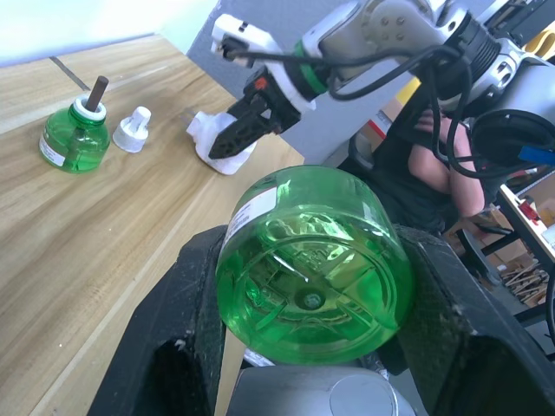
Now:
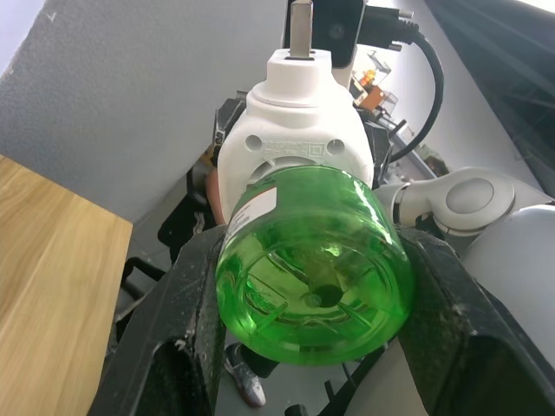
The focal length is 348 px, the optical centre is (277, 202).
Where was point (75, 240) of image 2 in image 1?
[253, 155]
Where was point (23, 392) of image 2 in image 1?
hidden
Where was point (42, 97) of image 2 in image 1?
hidden
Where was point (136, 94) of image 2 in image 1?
hidden
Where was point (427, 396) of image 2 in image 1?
on the gripper
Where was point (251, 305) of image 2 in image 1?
moved
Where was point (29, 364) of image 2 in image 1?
hidden
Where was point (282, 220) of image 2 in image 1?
moved
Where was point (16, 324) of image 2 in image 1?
[202, 203]
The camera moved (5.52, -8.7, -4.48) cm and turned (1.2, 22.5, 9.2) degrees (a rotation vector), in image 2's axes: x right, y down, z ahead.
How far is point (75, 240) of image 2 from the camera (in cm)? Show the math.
Match in image 1: (253, 155)
Lens distortion: small
Without the rotation = (253, 155) rotated by (-1.2, -22.5, -9.2) degrees = (97, 174)
Parallax in y = 174 - 240 = -66 px
Pixels from centre = 174 - 202 = -28 px
Depth = (focal length * move down - pixels from centre * move ahead) / parallax = (348 * (-8.7) - (-28) * (-4.48)) / (-66) = (-3027.6 - 125.44) / (-66) = -3153.04 / (-66) = 47.8 cm
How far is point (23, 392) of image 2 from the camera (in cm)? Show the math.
Match in image 1: hidden, so can't triangulate
Estimated depth ~ 28.5 cm
